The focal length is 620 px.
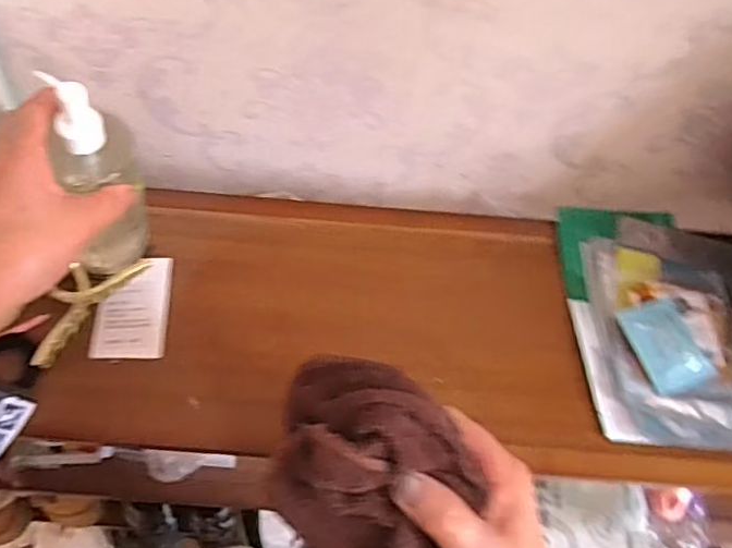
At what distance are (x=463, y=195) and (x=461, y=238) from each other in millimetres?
60

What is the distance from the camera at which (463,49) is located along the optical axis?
463mm

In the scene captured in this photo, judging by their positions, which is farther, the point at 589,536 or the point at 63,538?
the point at 63,538

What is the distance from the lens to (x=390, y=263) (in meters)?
0.547

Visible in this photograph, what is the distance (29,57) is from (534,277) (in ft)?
1.511

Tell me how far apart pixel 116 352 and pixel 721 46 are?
1.673 feet

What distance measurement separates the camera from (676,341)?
531 mm

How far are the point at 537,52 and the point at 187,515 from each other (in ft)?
1.980

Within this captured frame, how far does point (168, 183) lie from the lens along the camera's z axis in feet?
1.943

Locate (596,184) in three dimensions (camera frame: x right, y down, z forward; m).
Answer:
(0.214, -0.086, 0.605)

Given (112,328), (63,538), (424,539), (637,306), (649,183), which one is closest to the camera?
(424,539)

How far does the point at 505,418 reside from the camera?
49.6 cm

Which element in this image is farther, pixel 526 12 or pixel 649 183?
pixel 649 183

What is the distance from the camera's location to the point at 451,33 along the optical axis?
45.0 centimetres

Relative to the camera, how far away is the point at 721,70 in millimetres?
493

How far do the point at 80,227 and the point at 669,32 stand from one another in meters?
0.428

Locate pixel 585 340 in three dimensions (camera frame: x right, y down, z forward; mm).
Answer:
(177, 51, 539)

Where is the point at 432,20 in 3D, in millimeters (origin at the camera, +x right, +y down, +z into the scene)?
(48, -184, 439)

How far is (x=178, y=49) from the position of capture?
1.493 feet

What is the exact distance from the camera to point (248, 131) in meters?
0.536

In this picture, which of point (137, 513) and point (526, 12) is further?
point (137, 513)

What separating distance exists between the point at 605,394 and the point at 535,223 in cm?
16.0

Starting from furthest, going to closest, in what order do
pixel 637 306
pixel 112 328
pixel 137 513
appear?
pixel 137 513 > pixel 637 306 > pixel 112 328
